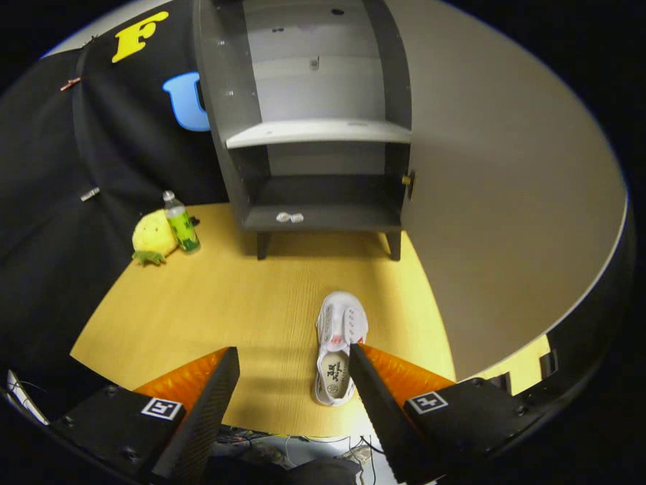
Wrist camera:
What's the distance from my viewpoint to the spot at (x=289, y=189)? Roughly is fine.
About 63 centimeters from the camera.
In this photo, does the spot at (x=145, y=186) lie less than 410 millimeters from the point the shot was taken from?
nope
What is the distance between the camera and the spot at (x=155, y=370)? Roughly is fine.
The depth is 32 centimeters.
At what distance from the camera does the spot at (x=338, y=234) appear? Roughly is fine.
It's 69 centimeters away.
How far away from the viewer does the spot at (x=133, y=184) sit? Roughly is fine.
The camera is 69 centimeters from the spot at (x=133, y=184).
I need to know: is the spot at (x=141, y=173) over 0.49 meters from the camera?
yep
